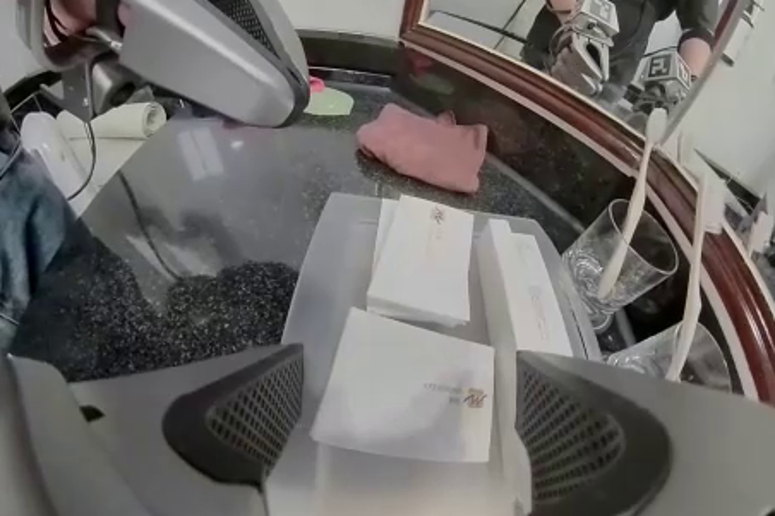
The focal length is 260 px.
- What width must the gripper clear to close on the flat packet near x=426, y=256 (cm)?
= 5.5
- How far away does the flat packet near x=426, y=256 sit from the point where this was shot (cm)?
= 14.6
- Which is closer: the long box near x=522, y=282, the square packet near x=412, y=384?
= square packet
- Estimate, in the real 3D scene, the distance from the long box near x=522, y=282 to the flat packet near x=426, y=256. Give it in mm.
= 65
